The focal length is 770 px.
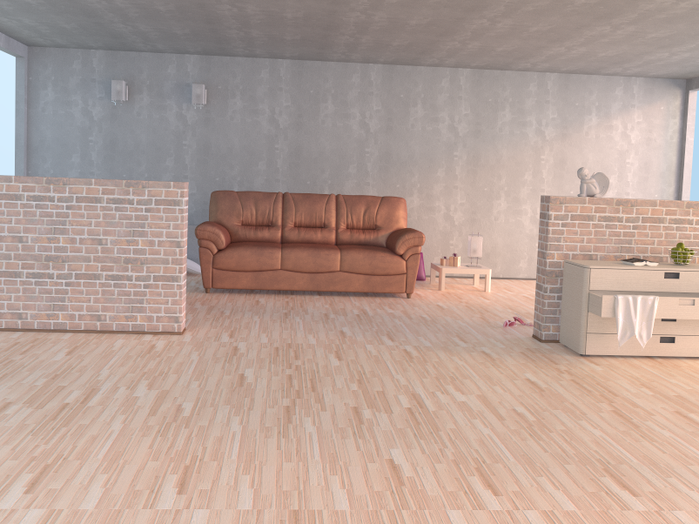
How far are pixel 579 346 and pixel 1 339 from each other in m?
3.79

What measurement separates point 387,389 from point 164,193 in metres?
2.15

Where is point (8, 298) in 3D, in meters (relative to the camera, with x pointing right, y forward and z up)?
(-2.32, 5.24, -0.25)

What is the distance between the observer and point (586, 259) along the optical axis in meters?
5.56

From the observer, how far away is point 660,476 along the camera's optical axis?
3.07m

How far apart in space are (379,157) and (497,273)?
1996mm

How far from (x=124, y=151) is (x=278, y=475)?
21.6 ft

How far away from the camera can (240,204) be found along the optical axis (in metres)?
7.92

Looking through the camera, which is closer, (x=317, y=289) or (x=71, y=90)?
(x=317, y=289)

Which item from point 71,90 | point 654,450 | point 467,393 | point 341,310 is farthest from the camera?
point 71,90

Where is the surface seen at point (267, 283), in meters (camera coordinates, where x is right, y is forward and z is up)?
(-0.77, 7.30, -0.20)

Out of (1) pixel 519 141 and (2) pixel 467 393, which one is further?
(1) pixel 519 141

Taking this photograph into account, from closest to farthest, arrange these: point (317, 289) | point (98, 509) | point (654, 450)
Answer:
1. point (98, 509)
2. point (654, 450)
3. point (317, 289)

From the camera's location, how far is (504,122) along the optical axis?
29.8ft

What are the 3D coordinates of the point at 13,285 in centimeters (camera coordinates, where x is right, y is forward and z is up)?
(-228, 523, -16)

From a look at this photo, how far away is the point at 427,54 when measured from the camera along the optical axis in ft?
26.5

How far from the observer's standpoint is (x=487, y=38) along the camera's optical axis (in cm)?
709

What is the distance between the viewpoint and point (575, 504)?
277 centimetres

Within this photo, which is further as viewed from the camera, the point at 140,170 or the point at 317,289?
the point at 140,170

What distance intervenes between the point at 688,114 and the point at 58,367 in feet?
25.6

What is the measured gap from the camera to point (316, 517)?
258 cm

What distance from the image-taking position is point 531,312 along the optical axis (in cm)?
693

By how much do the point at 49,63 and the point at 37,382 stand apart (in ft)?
18.5
